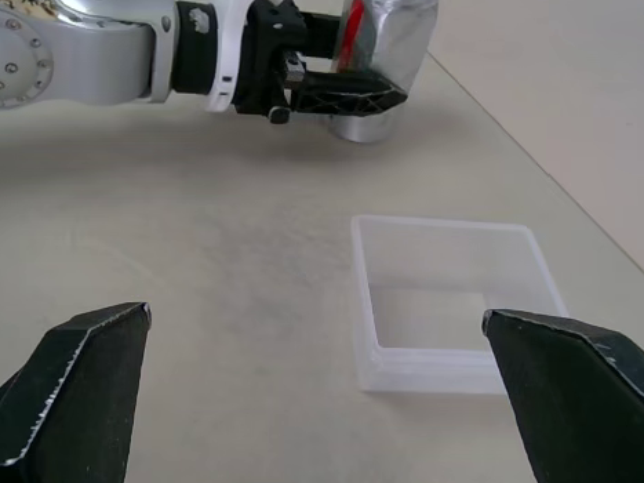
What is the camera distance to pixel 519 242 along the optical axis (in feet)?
0.917

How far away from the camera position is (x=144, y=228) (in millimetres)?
281

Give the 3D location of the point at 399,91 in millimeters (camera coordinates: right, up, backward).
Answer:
(45, 88, -327)

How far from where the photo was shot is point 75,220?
0.275m

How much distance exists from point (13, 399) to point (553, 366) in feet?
0.248

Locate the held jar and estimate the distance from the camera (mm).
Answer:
(388, 44), 309 mm

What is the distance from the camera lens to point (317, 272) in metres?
0.285

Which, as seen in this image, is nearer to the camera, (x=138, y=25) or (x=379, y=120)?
(x=138, y=25)

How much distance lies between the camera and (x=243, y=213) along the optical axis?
0.303 meters

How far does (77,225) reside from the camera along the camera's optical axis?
0.273 metres

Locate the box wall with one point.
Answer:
[430,369]

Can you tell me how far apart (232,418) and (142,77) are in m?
0.181

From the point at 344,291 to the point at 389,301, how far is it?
2.4 cm

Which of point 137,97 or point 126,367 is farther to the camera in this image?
point 137,97

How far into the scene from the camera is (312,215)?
31.1 centimetres

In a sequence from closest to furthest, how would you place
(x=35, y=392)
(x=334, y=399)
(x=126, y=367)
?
(x=35, y=392)
(x=126, y=367)
(x=334, y=399)

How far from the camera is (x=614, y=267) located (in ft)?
1.063

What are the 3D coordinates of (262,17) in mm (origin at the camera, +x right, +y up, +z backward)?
(-30, 114, -275)
